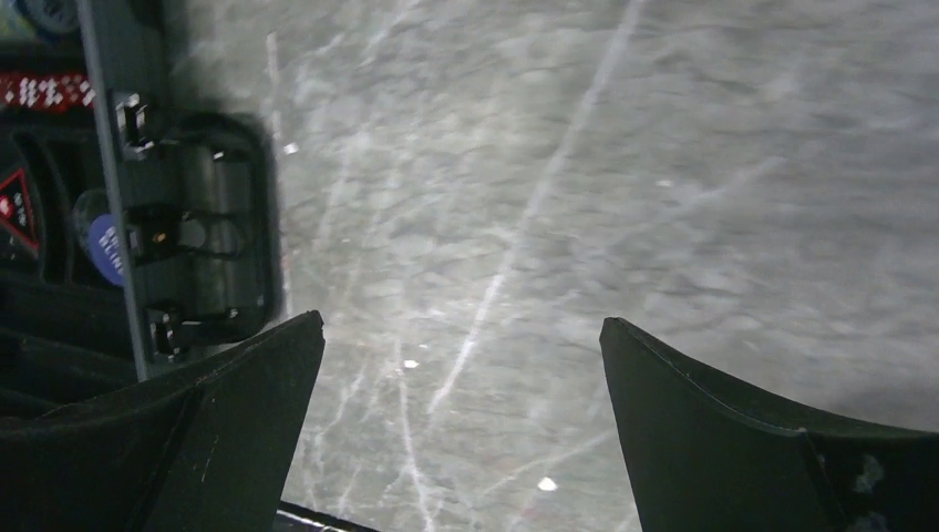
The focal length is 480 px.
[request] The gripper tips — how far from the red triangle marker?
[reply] The gap from the gripper tips to the red triangle marker is around 37.5 centimeters.
